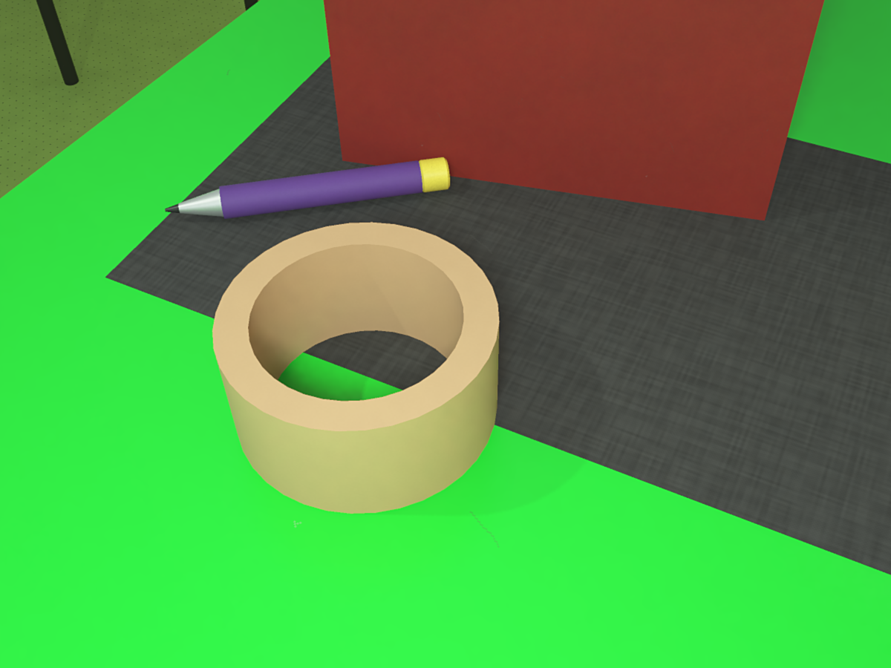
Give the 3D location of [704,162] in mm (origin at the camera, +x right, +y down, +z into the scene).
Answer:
(113, -75, 451)

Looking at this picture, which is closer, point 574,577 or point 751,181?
point 574,577

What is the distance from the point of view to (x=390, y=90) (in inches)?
18.29

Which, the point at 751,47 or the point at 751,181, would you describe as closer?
the point at 751,47

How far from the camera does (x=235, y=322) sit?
36.4 cm

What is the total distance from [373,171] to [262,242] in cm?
6.0

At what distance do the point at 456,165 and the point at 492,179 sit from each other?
0.060ft

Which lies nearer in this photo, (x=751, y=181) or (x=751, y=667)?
(x=751, y=667)

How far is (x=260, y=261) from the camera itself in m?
0.385

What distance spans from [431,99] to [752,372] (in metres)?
0.184

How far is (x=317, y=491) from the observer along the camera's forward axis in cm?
35.9

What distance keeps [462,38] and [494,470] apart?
18.4cm

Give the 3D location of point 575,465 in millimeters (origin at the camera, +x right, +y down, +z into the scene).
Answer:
(47, 48, 378)

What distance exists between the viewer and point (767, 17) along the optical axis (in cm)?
39.6

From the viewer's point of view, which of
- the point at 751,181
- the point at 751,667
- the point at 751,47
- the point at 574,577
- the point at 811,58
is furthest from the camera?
the point at 811,58

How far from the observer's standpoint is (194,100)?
540mm

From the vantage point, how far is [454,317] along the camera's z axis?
0.388 metres

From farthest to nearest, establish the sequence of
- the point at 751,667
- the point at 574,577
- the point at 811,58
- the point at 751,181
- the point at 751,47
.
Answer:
the point at 811,58, the point at 751,181, the point at 751,47, the point at 574,577, the point at 751,667

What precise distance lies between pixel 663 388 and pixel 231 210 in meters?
0.207

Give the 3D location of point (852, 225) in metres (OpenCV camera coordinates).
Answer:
(0.182, -0.049, 0.463)

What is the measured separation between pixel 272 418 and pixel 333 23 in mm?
196

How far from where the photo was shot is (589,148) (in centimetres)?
46.1

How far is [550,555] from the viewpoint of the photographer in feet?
1.159
